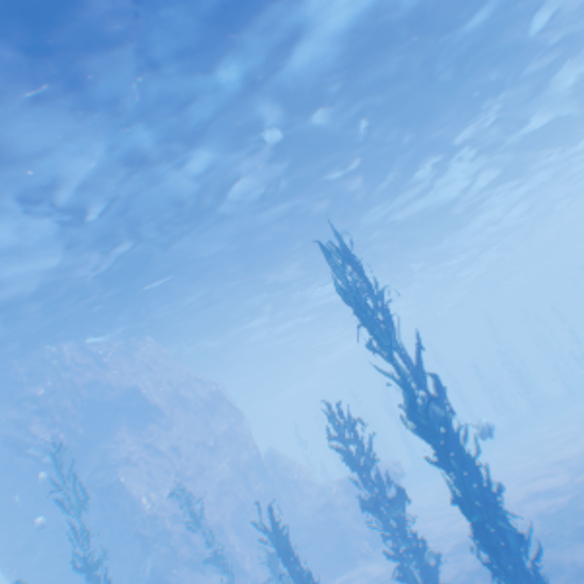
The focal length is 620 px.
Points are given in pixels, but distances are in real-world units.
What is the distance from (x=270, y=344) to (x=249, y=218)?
21451 mm

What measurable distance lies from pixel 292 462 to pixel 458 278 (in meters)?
30.4

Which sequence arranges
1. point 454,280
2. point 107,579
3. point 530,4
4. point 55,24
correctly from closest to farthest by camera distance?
1. point 55,24
2. point 107,579
3. point 530,4
4. point 454,280

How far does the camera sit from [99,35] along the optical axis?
38.9ft

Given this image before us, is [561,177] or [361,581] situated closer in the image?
[361,581]

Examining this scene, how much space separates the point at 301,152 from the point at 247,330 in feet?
60.7

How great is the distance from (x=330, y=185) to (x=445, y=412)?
1308 centimetres

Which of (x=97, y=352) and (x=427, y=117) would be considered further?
(x=97, y=352)

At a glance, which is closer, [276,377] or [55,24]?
[55,24]

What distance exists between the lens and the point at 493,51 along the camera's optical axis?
1921 cm

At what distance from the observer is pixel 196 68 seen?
13877 mm

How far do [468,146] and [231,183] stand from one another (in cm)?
1161

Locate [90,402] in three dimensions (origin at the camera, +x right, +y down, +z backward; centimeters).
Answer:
(-795, 440, -2532)

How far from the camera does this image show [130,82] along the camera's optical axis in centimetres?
1337

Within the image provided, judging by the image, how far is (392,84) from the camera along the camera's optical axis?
59.9ft

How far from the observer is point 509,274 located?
220 ft

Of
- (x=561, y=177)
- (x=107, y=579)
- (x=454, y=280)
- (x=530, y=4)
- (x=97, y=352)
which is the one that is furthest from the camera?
(x=454, y=280)

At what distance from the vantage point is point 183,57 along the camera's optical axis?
1336 centimetres

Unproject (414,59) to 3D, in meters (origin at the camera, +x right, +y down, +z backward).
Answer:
(3.53, -6.64, -17.52)

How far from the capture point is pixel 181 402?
90.0ft

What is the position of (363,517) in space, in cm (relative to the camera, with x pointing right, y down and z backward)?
(303, 930, -2549)

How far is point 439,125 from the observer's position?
2245cm

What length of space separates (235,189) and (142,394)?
9.97m
